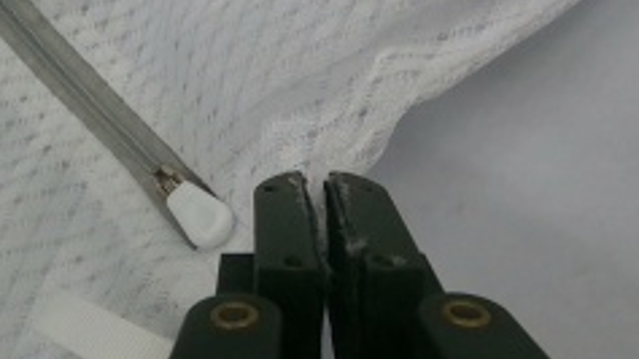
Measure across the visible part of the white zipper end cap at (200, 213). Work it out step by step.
True size ~ 1.0 cm
Endpoints: (180, 227), (219, 202)
Apparent size = sqrt((219 - 180)**2 + (227 - 202)**2) = 46 px
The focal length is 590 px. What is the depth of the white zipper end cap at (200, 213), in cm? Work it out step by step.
Distance = focal length * true size / apparent size = 590 * 1.0 / 46 = 12.8 cm
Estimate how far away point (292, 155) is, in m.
0.123
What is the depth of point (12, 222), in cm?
14.8
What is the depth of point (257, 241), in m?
0.084
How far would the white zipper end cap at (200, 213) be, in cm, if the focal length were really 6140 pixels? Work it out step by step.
Distance = focal length * true size / apparent size = 6140 * 1.0 / 46 = 133.5 cm
